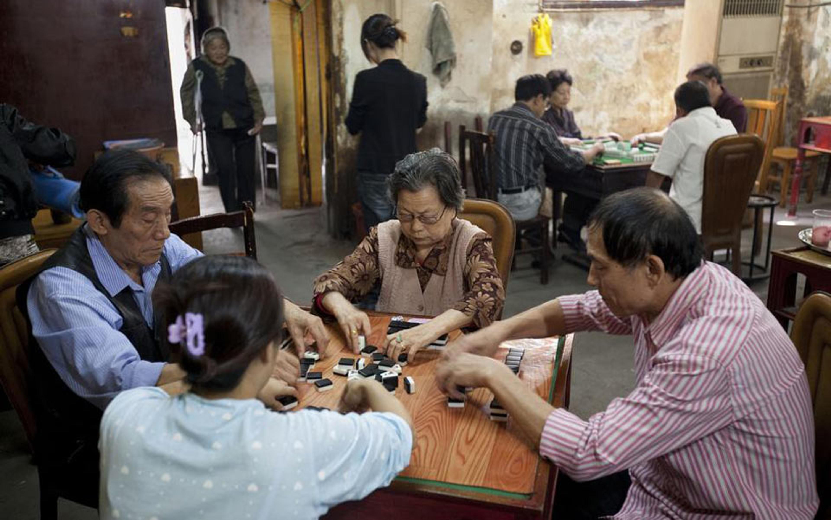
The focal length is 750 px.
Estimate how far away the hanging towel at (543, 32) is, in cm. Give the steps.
Endpoints: (540, 13), (542, 57)
Actual size ~ 38.1 cm
Size in pixels = sqrt((542 - 540)**2 + (57 - 13)**2) = 44 px
Distance from the camera = focal length * actual size / size in pixels = 750 * 38.1 / 44 = 649.4 cm
